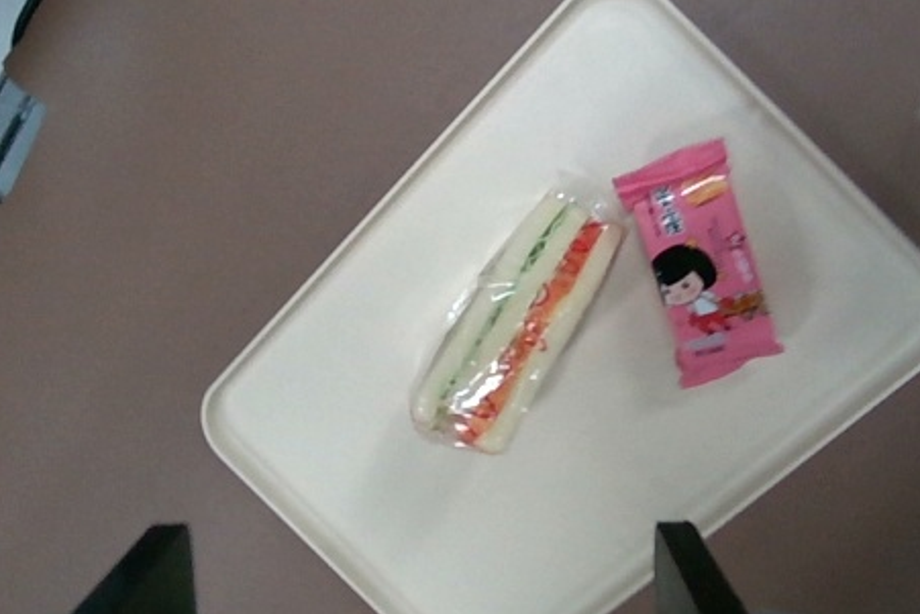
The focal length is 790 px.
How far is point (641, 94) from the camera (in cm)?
41.5
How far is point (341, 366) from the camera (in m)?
0.480
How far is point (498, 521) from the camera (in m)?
0.480
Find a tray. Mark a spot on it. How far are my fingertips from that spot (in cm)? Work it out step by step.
Where the fingertips would meet: at (430, 530), depth ≈ 15.5 cm
Tray: at (492, 559), depth ≈ 48.6 cm
Forward = object depth - fingertip depth = 48.6 - 15.5 = 33.1 cm
Right of the fingertips ≈ 1.7 cm
Down from the fingertips ≈ 13.3 cm
Distance = √(forward² + right² + down²) = √(33.1² + 1.7² + 13.3²) = 35.7 cm
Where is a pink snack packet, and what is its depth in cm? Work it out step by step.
Location: (682, 202)
Edges: (666, 156), (737, 368)
Span in the image = √((737 - 666)² + (368 - 156)²) = 224 px
True span ≈ 11.6 cm
Distance = focal length × true span / span in the image = 790 × 11.6 / 224 = 40.9 cm
